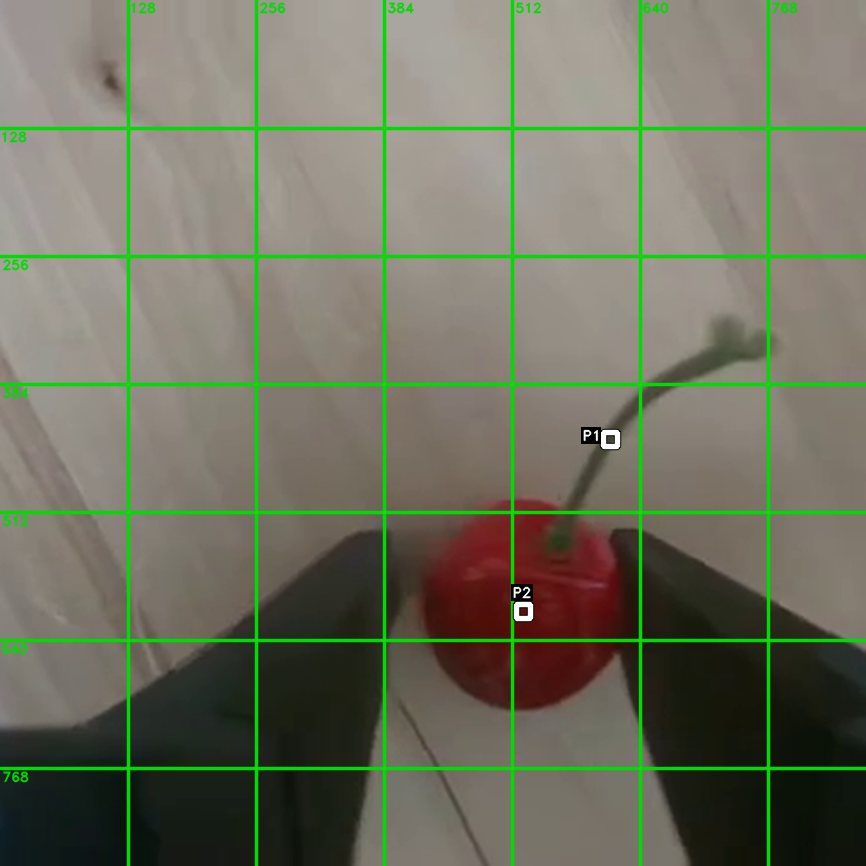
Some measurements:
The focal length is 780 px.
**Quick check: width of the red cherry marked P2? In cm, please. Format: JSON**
{"value_cm": 2.4}

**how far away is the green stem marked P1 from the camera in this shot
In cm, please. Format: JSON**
{"value_cm": 11.0}

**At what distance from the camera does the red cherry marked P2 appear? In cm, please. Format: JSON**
{"value_cm": 9.0}

